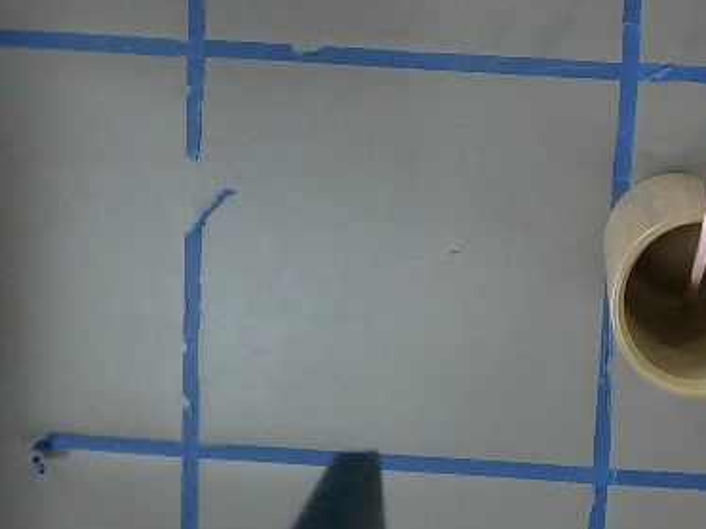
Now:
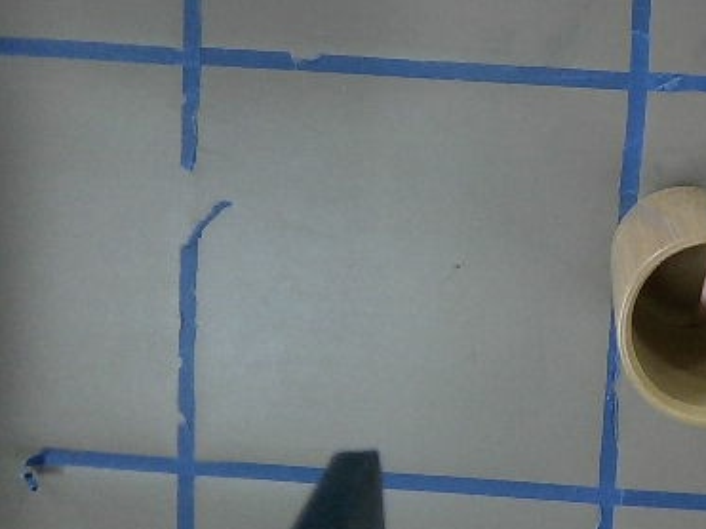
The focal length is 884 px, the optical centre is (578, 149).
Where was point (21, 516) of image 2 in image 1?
[28, 500]
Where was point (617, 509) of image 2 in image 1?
[611, 488]
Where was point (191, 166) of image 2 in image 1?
[196, 155]
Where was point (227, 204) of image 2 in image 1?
[230, 193]
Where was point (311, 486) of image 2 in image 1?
[311, 476]
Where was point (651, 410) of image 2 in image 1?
[644, 387]
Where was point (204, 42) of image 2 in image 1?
[208, 35]
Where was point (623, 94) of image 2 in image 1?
[615, 84]
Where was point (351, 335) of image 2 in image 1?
[351, 320]
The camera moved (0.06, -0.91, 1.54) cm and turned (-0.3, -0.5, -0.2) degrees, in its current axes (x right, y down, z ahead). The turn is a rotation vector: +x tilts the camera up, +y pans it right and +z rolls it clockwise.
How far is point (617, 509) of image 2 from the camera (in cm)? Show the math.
Match in image 1: (611, 488)
Lens distortion: small
With the camera's turn undone = (611, 488) rotated by (0.3, 0.5, 0.2) degrees = (617, 483)
Disparity in y = 483 - 509 = -26 px
Pixels from centre = 483 - 149 = 334 px
Depth = (focal length × move down - pixels from centre × move ahead) / disparity = (884 × (-0.91) - 334 × 1.54) / (-26) = (-804.44 - 514.36) / (-26) = -1318.8 / (-26) = 50.7 cm
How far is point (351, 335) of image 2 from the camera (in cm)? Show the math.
Match in image 1: (351, 320)
Lens distortion: small
With the camera's turn undone = (351, 320) rotated by (0.3, 0.5, 0.2) degrees = (359, 314)
Disparity in y = 314 - 335 = -21 px
Pixels from centre = 314 - 149 = 165 px
Depth = (focal length × move down - pixels from centre × move ahead) / disparity = (884 × (-0.91) - 165 × 1.54) / (-21) = (-804.44 - 254.1) / (-21) = -1058.54 / (-21) = 50.4 cm
